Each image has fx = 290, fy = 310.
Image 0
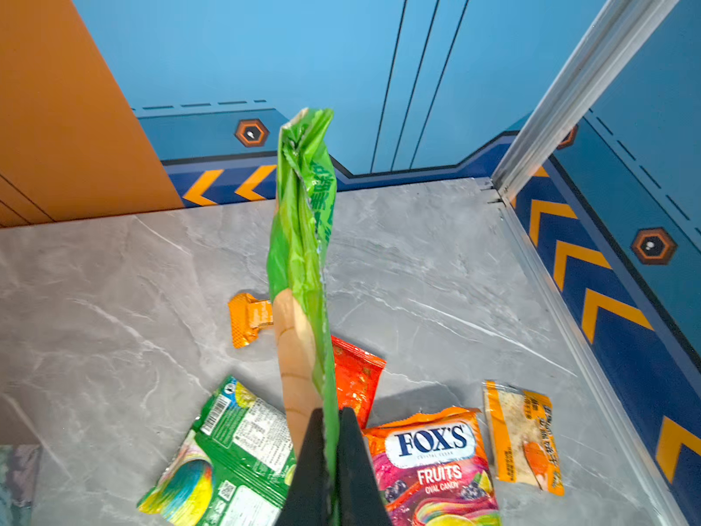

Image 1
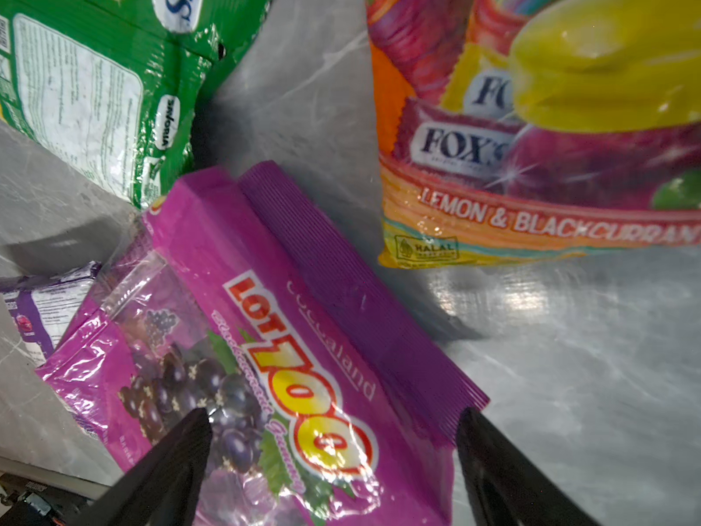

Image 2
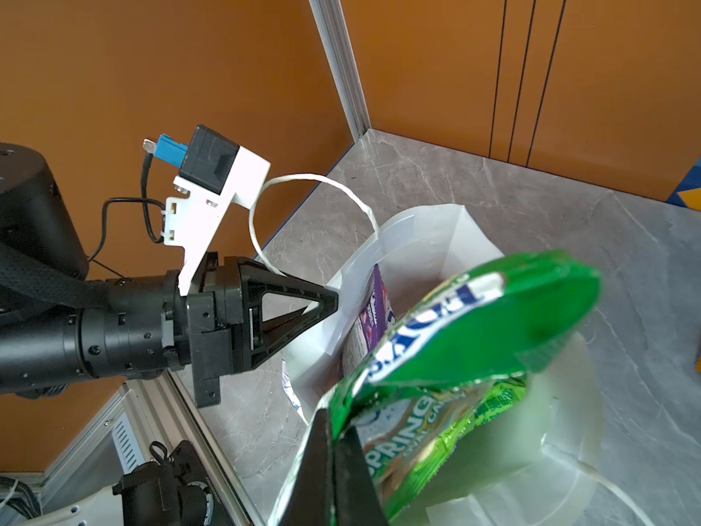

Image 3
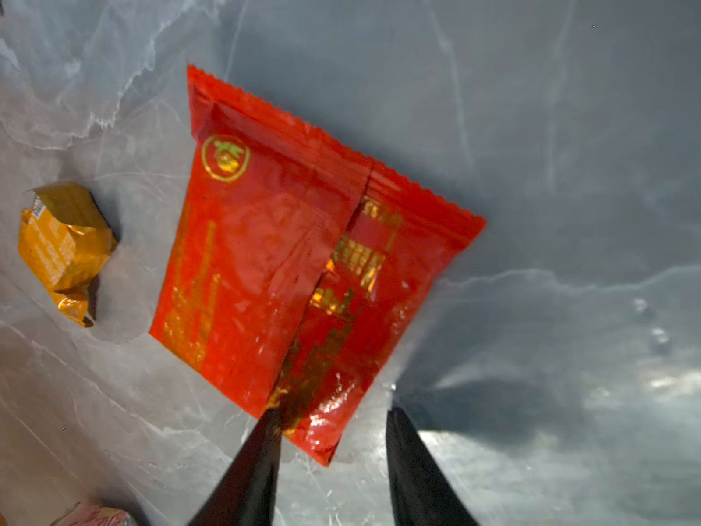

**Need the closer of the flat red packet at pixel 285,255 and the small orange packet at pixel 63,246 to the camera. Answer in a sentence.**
The closer one is the flat red packet.

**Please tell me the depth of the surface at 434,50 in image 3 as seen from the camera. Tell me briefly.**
Roughly 0.068 m.

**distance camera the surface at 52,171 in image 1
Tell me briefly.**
0.172 m, roughly.

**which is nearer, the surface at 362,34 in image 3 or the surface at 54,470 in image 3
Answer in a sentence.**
It looks like the surface at 362,34 in image 3 is nearer.

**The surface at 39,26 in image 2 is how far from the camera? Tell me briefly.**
About 0.331 m.

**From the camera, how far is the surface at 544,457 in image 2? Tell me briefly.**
About 0.203 m.

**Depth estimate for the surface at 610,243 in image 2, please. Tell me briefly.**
Roughly 0.470 m from the viewpoint.

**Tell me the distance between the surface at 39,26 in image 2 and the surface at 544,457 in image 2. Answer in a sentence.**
The distance is about 0.652 m.

